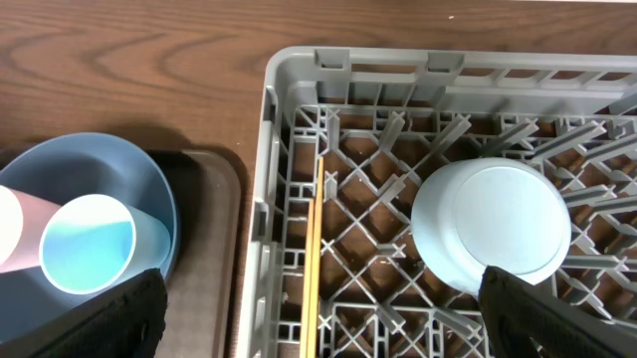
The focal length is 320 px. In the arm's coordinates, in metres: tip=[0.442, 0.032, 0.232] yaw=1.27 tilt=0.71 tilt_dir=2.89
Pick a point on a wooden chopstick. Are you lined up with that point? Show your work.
Wooden chopstick: at (311, 212)
Spot straight below the gripper: (326, 277)
Error right in the picture ~ -0.015 m
Error up in the picture ~ 0.061 m
Picture right, in the arm's axes = (cos(yaw), sin(yaw)) = (cos(1.27), sin(1.27)) = (0.296, 0.955)
Picture up, in the arm's axes = (-sin(yaw), cos(yaw)) = (-0.955, 0.296)
Move = error right * picture right + error up * picture up = -0.015 * (0.296, 0.955) + 0.061 * (-0.955, 0.296) = (-0.063, 0.004) m
New position = tip + move = (0.442, 0.032) + (-0.063, 0.004) = (0.379, 0.036) m
Length of the move = sqrt((-0.063)**2 + 0.004**2) = 0.063 m
Lined up (within 0.02 m)? 0.063 >= 0.02, so no
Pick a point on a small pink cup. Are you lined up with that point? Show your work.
Small pink cup: at (27, 212)
Spot straight below the gripper: (326, 277)
Error right in the picture ~ -0.247 m
Error up in the picture ~ 0.050 m
Picture right, in the arm's axes = (cos(yaw), sin(yaw)) = (cos(1.27), sin(1.27)) = (0.296, 0.955)
Picture up, in the arm's axes = (-sin(yaw), cos(yaw)) = (-0.955, 0.296)
Move = error right * picture right + error up * picture up = -0.247 * (0.296, 0.955) + 0.050 * (-0.955, 0.296) = (-0.121, -0.221) m
New position = tip + move = (0.442, 0.032) + (-0.121, -0.221) = (0.321, -0.189) m
Length of the move = sqrt((-0.121)**2 + (-0.221)**2) = 0.252 m
Lined up (within 0.02 m)? 0.252 >= 0.02, so no
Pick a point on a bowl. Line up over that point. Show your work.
Bowl: at (81, 164)
Spot straight below the gripper: (326, 277)
Error right in the picture ~ -0.264 m
Error up in the picture ~ 0.113 m
Picture right, in the arm's axes = (cos(yaw), sin(yaw)) = (cos(1.27), sin(1.27)) = (0.296, 0.955)
Picture up, in the arm's axes = (-sin(yaw), cos(yaw)) = (-0.955, 0.296)
Move = error right * picture right + error up * picture up = -0.264 * (0.296, 0.955) + 0.113 * (-0.955, 0.296) = (-0.186, -0.219) m
New position = tip + move = (0.442, 0.032) + (-0.186, -0.219) = (0.256, -0.187) m
Length of the move = sqrt((-0.186)**2 + (-0.219)**2) = 0.287 m
Lined up already (within 0.02 m)? 0.287 >= 0.02, so no
